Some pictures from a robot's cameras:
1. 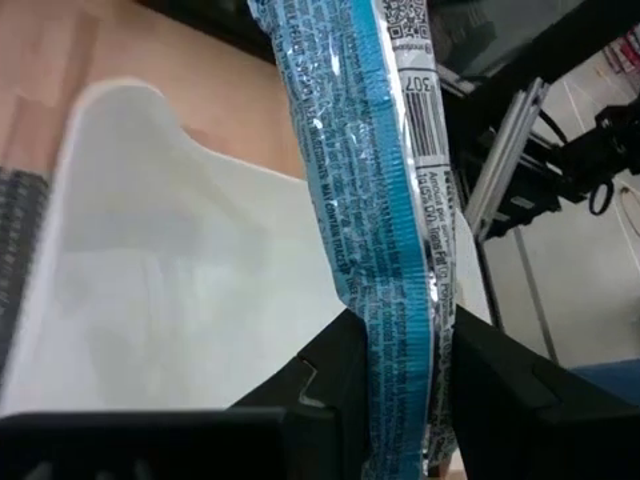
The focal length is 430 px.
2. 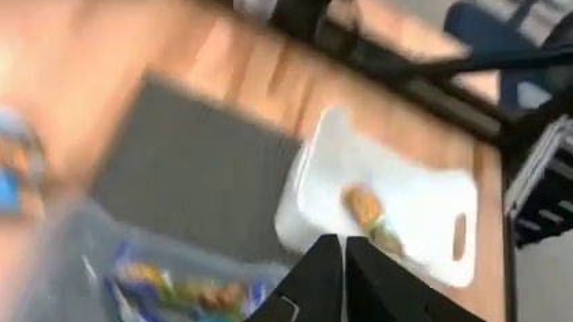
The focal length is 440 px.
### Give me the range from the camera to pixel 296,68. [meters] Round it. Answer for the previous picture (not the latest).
Looks like 0.09 m.

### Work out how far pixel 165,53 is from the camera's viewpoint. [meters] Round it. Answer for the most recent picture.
The camera is 0.50 m from pixel 165,53.

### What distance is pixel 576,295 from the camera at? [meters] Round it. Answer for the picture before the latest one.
It's 2.20 m away.

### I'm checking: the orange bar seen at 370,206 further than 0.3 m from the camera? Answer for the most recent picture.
yes

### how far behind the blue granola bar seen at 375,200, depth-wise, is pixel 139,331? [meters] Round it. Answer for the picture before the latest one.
0.12 m.

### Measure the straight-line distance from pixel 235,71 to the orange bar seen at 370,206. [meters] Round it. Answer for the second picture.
The distance is about 0.22 m.

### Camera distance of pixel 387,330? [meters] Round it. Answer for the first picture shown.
Its depth is about 0.08 m.

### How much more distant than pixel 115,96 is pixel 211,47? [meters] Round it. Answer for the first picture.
Just about 0.15 m.

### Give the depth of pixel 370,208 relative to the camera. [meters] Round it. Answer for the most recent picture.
Roughly 0.48 m.

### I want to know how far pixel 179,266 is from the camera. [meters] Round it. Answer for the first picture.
Around 0.21 m.

